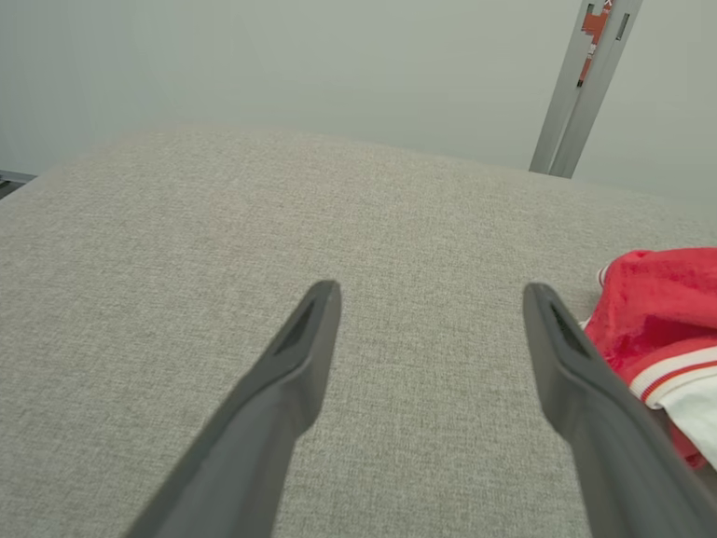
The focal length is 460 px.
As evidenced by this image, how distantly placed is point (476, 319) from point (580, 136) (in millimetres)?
583

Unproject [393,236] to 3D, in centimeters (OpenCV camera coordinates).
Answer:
(2.4, -2.2, 30.1)

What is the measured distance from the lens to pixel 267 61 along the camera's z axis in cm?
70.3

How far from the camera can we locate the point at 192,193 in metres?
0.333

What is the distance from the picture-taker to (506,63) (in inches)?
25.41

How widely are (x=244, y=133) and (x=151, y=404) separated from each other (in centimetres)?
30.6

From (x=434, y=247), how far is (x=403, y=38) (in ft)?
1.574

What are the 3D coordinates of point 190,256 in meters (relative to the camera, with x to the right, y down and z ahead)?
(-0.095, -0.007, 0.274)

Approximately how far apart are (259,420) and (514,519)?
140 millimetres

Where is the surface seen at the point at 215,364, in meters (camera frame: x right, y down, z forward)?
(-0.064, 0.043, 0.215)

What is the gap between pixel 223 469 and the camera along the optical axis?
2.58 inches

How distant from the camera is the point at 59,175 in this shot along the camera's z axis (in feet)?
1.206

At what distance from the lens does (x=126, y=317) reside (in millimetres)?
235

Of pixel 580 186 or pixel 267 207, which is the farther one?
pixel 580 186

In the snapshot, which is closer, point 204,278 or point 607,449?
point 607,449

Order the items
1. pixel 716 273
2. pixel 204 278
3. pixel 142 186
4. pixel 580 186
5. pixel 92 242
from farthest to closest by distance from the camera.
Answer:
pixel 580 186, pixel 142 186, pixel 92 242, pixel 204 278, pixel 716 273

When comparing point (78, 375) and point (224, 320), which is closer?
point (78, 375)

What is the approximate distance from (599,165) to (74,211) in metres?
0.712

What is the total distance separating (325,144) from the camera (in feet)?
1.421

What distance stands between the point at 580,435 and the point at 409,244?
0.229 m

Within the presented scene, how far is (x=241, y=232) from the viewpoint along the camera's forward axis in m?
0.294

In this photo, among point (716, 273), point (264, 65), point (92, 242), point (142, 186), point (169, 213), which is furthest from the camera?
point (264, 65)

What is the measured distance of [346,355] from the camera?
220mm
